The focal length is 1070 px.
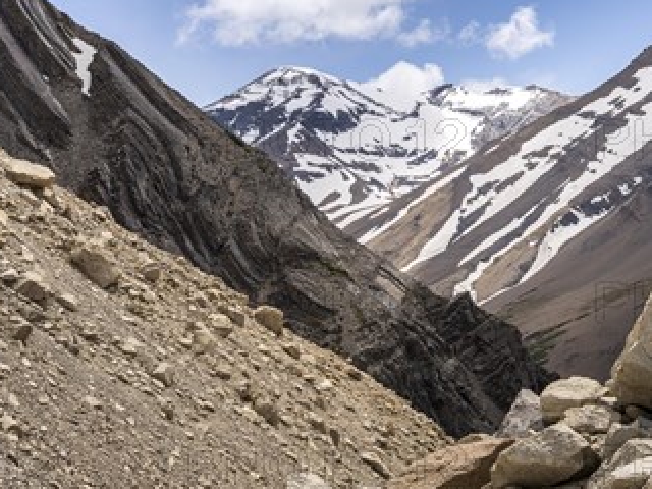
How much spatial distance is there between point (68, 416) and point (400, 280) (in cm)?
5353

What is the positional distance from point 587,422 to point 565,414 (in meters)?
0.71

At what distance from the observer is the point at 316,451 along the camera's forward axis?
69.5 ft

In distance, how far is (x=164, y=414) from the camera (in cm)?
1835

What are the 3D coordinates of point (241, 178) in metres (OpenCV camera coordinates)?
(-5.13, -4.05, 65.66)

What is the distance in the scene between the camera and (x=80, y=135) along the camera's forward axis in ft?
208

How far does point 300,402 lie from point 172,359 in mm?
3654

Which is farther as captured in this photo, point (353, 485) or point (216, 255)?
point (216, 255)

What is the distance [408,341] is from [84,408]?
147 ft

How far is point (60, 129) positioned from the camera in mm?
62644

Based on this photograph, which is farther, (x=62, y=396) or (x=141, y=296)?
(x=141, y=296)

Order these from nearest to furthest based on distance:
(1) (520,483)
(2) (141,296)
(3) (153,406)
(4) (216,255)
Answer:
(1) (520,483) → (3) (153,406) → (2) (141,296) → (4) (216,255)

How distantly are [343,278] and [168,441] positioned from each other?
44.1 meters

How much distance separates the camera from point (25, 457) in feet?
49.0

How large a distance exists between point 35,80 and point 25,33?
4927 millimetres

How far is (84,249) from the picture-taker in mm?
21330

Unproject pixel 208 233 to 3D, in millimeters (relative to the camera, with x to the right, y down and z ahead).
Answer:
(-6553, -646, 60726)

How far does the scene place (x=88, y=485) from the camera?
15.5 meters

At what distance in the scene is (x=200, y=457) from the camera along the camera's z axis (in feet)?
59.4

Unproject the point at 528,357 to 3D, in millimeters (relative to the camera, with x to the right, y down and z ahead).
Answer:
(14358, 8005, 75686)

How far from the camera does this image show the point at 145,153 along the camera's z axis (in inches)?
2454

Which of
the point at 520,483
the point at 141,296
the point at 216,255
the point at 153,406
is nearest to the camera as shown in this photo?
the point at 520,483
